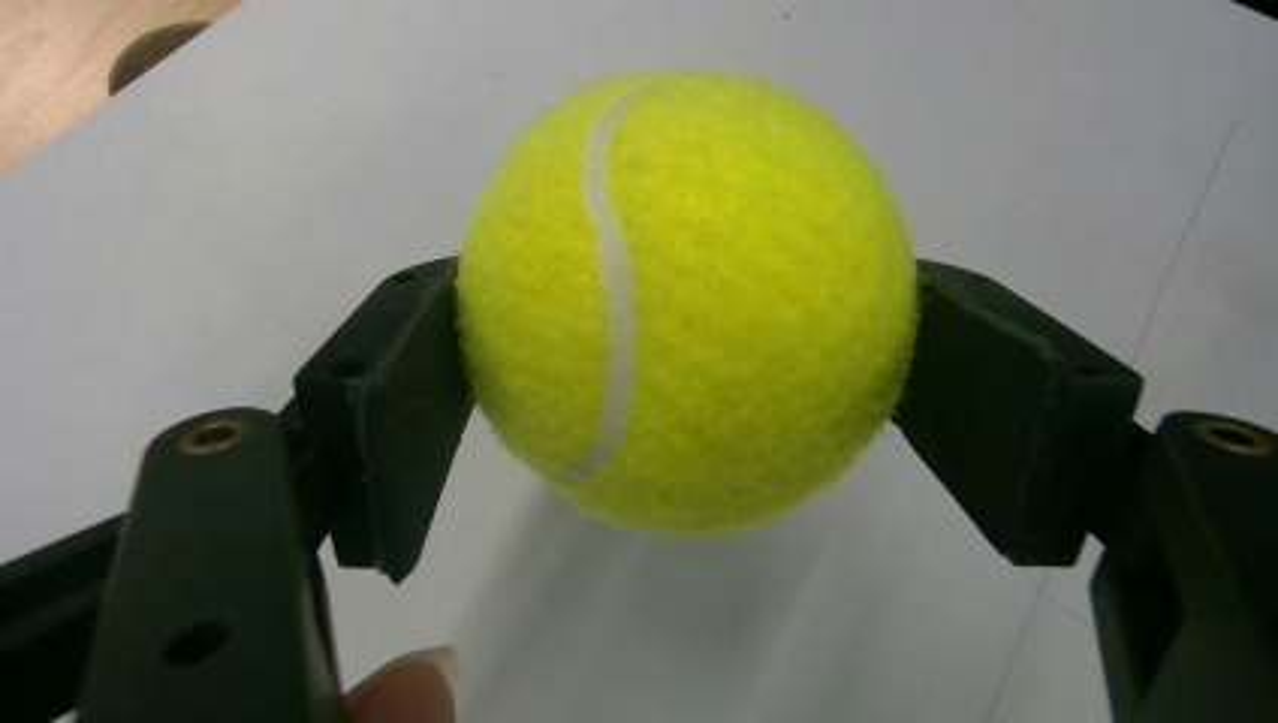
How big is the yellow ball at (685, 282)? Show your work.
Physical size ≈ 6.6 cm
Opposite edges: (685, 73), (685, 531)
Apparent size = 531 - 73 = 458 px
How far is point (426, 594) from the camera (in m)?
0.152
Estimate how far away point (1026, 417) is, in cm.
7.9
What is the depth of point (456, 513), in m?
0.160
